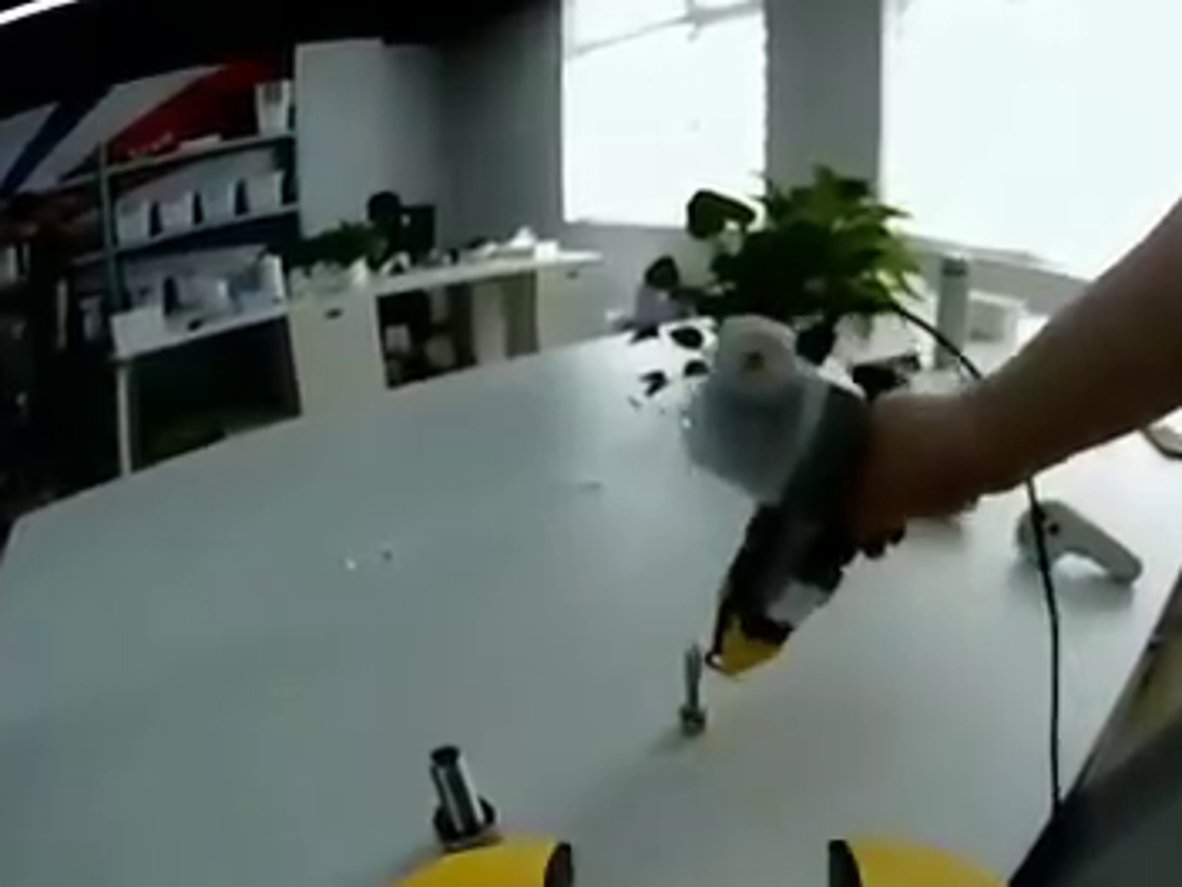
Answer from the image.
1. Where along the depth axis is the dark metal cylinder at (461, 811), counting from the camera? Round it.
I'd estimate 0.33 m.
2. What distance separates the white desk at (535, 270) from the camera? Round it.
That's 3.19 m.
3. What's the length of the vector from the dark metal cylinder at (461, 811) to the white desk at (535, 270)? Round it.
That's roughly 3.23 m.
